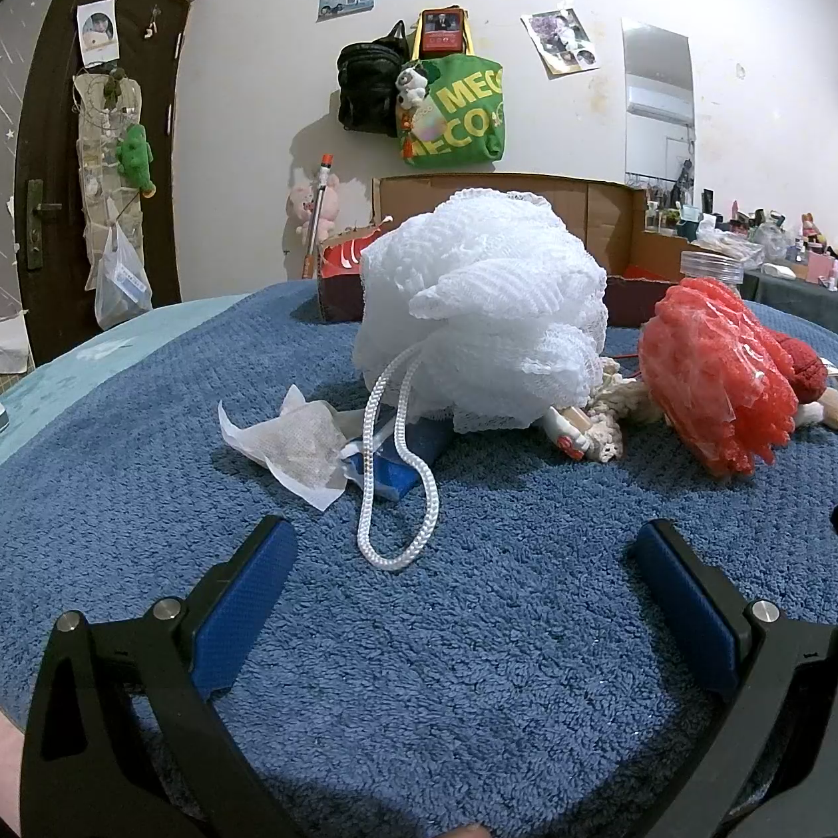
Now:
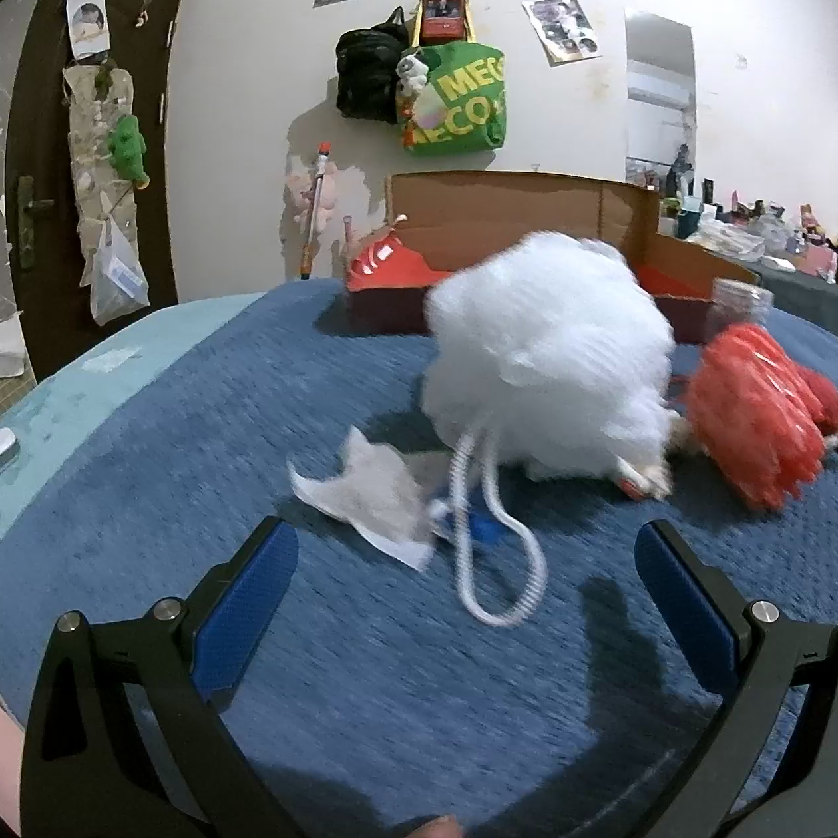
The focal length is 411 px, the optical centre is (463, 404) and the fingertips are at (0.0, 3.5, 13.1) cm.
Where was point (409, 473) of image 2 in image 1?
[333, 423]
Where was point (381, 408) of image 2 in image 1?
[333, 378]
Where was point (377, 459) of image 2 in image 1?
[304, 409]
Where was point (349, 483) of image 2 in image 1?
[272, 428]
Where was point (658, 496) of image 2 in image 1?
[603, 458]
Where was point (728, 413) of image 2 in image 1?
[679, 365]
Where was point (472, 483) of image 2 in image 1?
[389, 429]
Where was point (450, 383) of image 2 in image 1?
[376, 334]
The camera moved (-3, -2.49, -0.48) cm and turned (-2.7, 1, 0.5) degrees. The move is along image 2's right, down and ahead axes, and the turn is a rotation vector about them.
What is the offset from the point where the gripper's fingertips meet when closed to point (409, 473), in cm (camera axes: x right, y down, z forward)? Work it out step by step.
Same point in image 1: (333, 423)
Lens distortion: small
With the camera's turn undone = (333, 423) rotated by (2.7, -1, -0.5) degrees = (325, 405)
Disparity in x = 325 - 409 = -84 px
Pixels from centre = 325 - 463 = -138 px
Depth = (focal length × move right - pixels from centre × move ahead) / disparity = (411 × (-3) - (-138) × (-0.48)) / (-84) = (-1233 - 66.24) / (-84) = -1299.24 / (-84) = 15.5 cm
Right of the camera = (x - centre x) × depth / focal length = (409 - 463) × 15.5 / 411 = -2.0 cm
Down from the camera = (y - centre y) × depth / focal length = (473 - 404) × 15.5 / 411 = 2.6 cm
From the fingertips = (right, down, depth) - fingertips = (-2.0, 2.6, 15.5) - (0.0, 3.5, 13.1) = (-2.0, -0.9, 2.4) cm
Between the fingers? no
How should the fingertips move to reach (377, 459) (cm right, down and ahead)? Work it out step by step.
Same point in image 1: (304, 409)
Lens distortion: too large to triangulate
Estimated depth ≈ 14.9 cm
Right of the camera = (x - centre x) × depth / focal length = (377 - 463) × 14.9 / 411 = -3.1 cm
Down from the camera = (y - centre y) × depth / focal length = (459 - 404) × 14.9 / 411 = 2.0 cm
From the fingertips = (right, down, depth) - fingertips = (-3.1, 2.0, 14.9) - (0.0, 3.5, 13.1) = (-3.1, -1.5, 1.8) cm
Between the fingers? no
